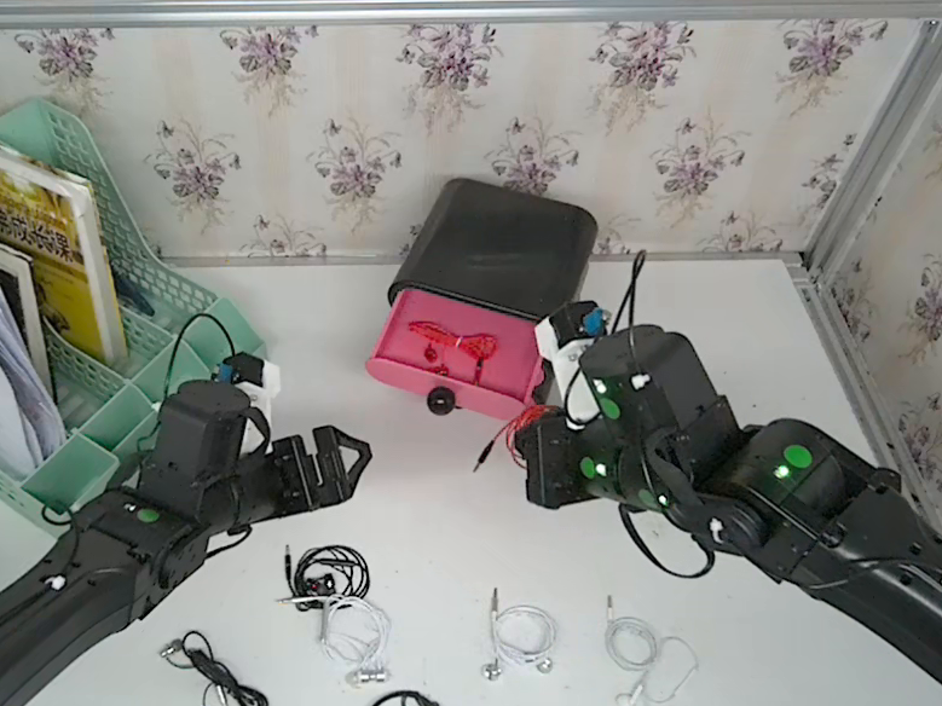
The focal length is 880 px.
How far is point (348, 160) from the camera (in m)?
1.15
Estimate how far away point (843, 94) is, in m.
1.07
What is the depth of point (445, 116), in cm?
110.8
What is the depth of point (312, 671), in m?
0.88
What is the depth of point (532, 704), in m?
0.85
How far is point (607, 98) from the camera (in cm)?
109.1
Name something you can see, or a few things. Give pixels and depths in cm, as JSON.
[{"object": "white earphones", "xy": [354, 632], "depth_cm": 89.7}, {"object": "yellow book", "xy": [48, 214], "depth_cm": 93.3}, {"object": "black earphones", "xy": [194, 649], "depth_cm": 88.2}, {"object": "green plastic file organizer", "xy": [173, 348], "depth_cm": 102.7}, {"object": "dark thin book", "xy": [9, 268], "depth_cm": 92.9}]
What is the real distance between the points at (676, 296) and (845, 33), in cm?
37.6
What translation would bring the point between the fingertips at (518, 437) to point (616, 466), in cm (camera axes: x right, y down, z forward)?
4.1, 0.4, -15.3
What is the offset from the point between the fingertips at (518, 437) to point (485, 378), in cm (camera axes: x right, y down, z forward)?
-0.2, -4.2, 19.6
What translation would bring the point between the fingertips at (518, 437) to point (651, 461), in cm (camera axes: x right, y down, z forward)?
4.3, -0.9, -22.1
